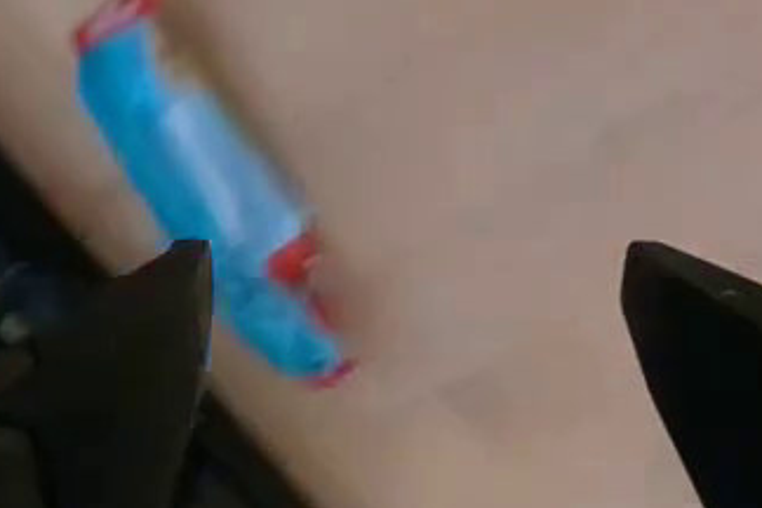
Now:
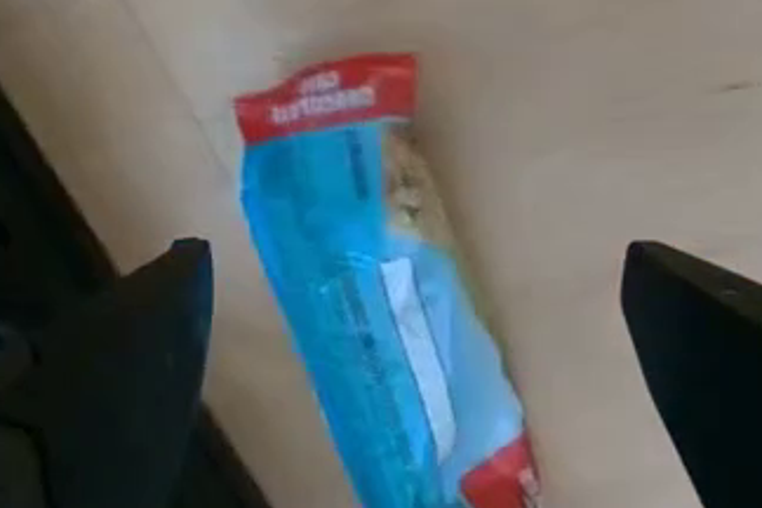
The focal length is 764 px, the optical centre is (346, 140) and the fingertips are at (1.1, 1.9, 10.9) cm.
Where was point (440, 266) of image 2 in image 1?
[204, 106]
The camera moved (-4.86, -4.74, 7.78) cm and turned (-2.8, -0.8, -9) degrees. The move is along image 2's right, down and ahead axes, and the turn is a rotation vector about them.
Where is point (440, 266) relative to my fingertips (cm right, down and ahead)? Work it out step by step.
In image 1: (204, 106)
Lens distortion: small
With the camera's turn undone = (204, 106) rotated by (2.8, 0.8, 9) degrees = (224, 48)
Shift in y = 48 - 266 = -218 px
Pixels from centre = 48 - 140 = -92 px
Depth = (focal length * move down - pixels from centre * move ahead) / shift = (764 * (-4.74) - (-92) * 7.78) / (-218) = (-3621.36 - (-715.76)) / (-218) = -2905.6 / (-218) = 13.3 cm
Right of the camera = (x - centre x) * depth / focal length = (440 - 346) * 13.3 / 764 = 1.6 cm
Down from the camera = (y - centre y) * depth / focal length = (266 - 140) * 13.3 / 764 = 2.2 cm
From the fingertips = (right, down, depth) - fingertips = (1.6, 2.2, 13.3) - (1.1, 1.9, 10.9) = (0.5, 0.3, 2.4) cm
Would closing now pinch that exact spot? no
